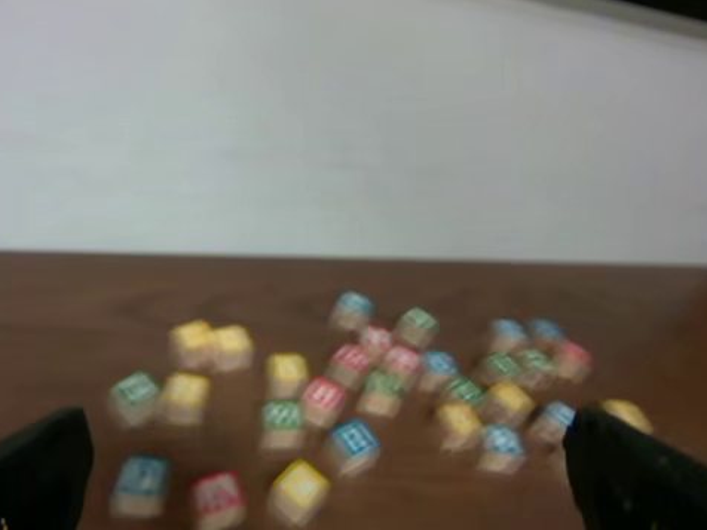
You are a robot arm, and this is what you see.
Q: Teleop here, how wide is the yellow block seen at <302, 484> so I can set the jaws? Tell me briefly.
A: The span of the yellow block seen at <302, 484> from edge to edge is 3.5 cm.
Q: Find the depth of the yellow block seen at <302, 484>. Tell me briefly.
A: Along the camera's viewing axis, the yellow block seen at <302, 484> is 38.1 cm out.
